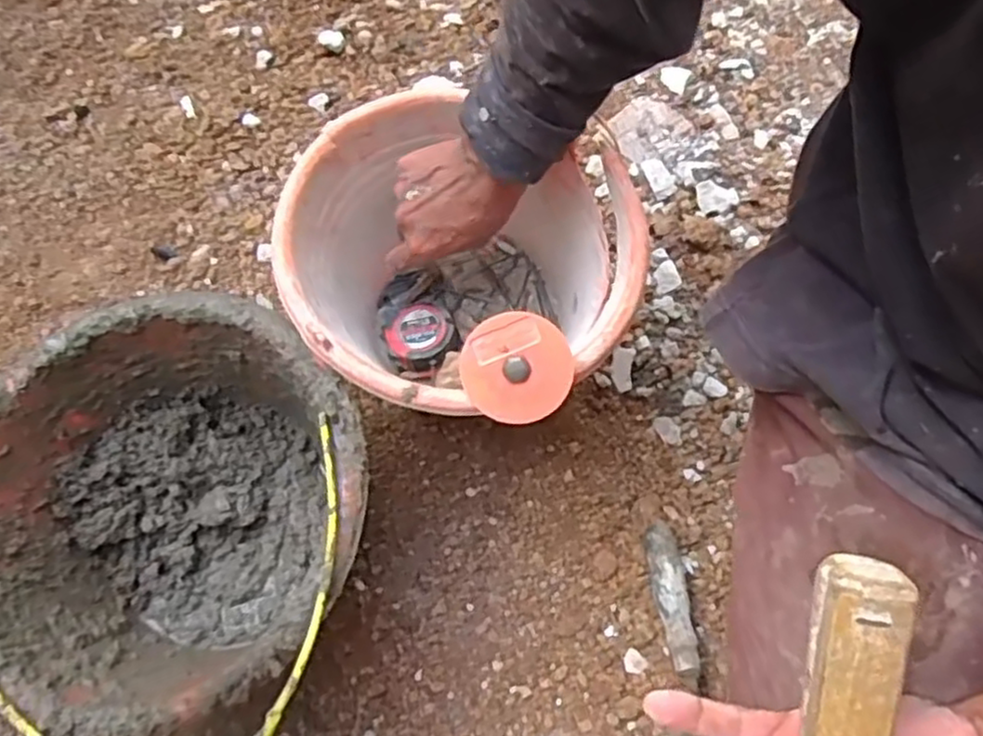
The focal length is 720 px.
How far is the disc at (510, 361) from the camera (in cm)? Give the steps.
Edge pixels: (458, 368), (575, 368)
Real span ~ 8.3 cm
Span in pixels = 575 - 458 = 117 px
Depth = focal length * real span / span in pixels = 720 * 8.3 / 117 = 51.1 cm
